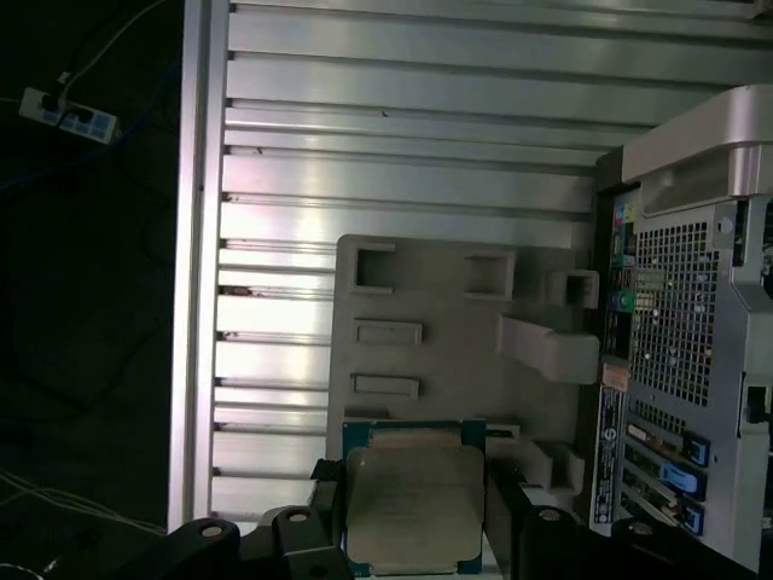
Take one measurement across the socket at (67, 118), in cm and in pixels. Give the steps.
True size ≈ 7.0 cm
Endpoints: (64, 131), (73, 103)
Size in the image = √((73 - 64)² + (131 - 103)²) = 29 px
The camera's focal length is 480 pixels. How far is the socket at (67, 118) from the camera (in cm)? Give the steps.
Distance from the camera = focal length · true size / size in the image = 480 · 7.0 / 29 = 115.9 cm
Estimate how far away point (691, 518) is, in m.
0.280
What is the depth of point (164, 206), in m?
1.171
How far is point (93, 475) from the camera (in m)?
1.214
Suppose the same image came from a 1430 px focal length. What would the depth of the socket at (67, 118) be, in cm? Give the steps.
Distance from the camera = focal length · true size / size in the image = 1430 · 7.0 / 29 = 345.2 cm
